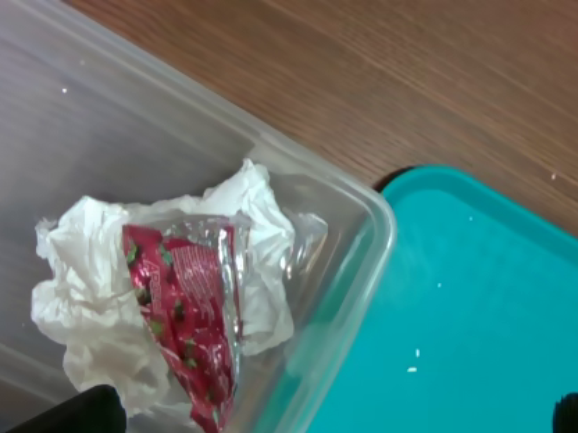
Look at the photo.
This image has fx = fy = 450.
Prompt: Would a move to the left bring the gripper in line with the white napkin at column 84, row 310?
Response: Yes.

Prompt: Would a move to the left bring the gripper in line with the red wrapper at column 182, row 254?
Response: Yes.

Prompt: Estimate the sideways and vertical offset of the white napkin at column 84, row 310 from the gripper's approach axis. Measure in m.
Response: Go 0.140 m left and 0.065 m down.

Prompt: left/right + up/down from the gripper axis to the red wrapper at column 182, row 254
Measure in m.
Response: It's 0.082 m left and 0.033 m down.

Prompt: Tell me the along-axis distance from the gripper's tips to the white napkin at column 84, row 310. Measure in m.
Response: 0.135 m forward.

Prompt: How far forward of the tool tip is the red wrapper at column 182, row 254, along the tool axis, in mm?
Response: Something like 140 mm.

